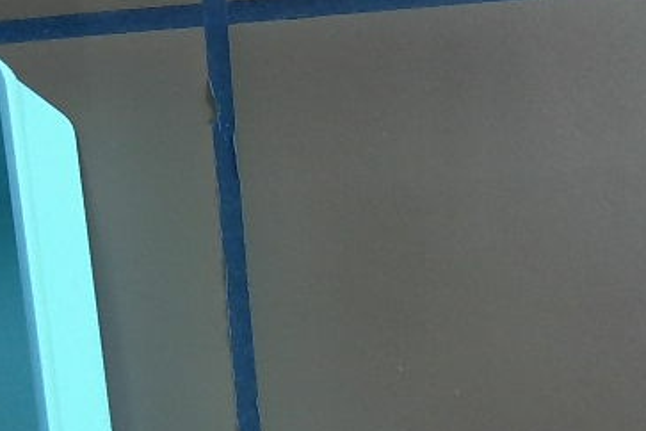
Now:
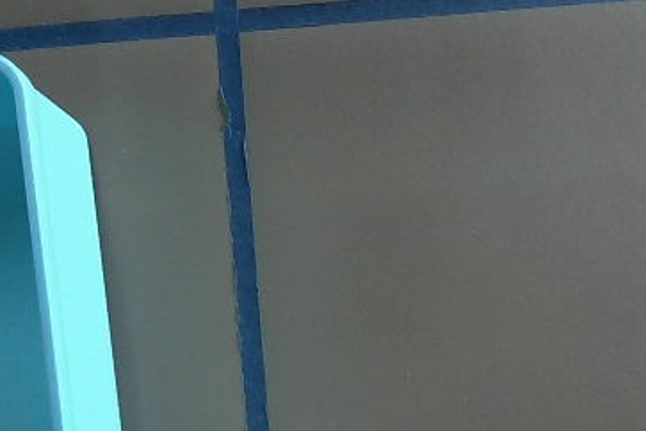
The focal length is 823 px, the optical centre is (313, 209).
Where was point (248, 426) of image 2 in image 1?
[239, 421]
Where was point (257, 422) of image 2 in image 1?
[248, 418]
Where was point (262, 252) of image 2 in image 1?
[252, 245]
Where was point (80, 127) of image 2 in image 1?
[68, 120]
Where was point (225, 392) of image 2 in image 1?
[215, 387]
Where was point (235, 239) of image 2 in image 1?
[225, 233]
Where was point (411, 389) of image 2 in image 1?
[403, 383]
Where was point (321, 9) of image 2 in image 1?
[310, 1]
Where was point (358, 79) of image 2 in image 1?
[348, 71]
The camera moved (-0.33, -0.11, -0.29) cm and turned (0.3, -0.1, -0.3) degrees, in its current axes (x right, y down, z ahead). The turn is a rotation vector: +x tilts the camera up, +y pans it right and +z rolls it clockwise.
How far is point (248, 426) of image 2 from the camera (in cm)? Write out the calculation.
Match in image 1: (239, 421)
Lens distortion: small
With the camera's turn undone = (239, 421) rotated by (-0.3, 0.1, 0.3) degrees = (239, 425)
Disparity in x = 239 - 248 = -9 px, too small to triangulate
Depth: about 36.5 cm
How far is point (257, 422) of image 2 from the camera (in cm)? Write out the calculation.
Match in image 1: (248, 418)
Lens distortion: small
With the camera's turn undone = (248, 418) rotated by (-0.3, 0.1, 0.3) degrees = (248, 422)
Disparity in x = 248 - 257 = -9 px, too small to triangulate
Depth: about 36.5 cm
